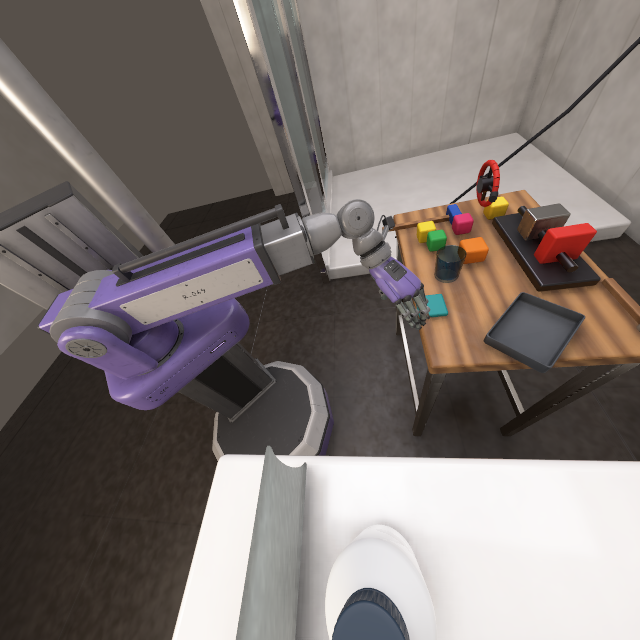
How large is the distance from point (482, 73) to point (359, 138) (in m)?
1.145

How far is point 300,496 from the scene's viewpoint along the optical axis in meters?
0.269

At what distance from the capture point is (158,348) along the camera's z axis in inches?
20.90

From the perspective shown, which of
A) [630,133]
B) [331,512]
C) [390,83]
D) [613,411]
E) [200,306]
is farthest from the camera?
[390,83]

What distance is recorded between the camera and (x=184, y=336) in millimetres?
579

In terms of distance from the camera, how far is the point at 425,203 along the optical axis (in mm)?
2055

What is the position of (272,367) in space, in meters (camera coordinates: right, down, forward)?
(-0.256, 0.256, 1.297)

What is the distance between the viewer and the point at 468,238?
0.752 metres

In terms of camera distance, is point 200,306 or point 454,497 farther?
point 200,306

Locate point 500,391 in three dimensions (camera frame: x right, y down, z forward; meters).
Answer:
(0.894, 0.354, 1.193)

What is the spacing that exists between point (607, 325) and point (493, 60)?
2.903 m

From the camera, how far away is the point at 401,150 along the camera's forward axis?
8.705ft

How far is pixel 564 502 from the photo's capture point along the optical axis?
9.55 inches

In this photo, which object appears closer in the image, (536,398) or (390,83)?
(536,398)

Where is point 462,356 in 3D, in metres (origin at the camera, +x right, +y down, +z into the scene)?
(0.321, 0.082, 0.542)

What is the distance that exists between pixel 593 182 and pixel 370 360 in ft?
6.834

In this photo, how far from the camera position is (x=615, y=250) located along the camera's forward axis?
1498mm

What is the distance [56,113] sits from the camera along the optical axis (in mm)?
379

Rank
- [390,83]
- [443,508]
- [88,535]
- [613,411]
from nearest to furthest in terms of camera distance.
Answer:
[443,508], [613,411], [88,535], [390,83]

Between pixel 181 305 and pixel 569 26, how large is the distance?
3.285 metres

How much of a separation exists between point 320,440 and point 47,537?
5.305ft

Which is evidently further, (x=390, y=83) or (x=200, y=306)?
(x=390, y=83)

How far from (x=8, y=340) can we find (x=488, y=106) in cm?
541.0
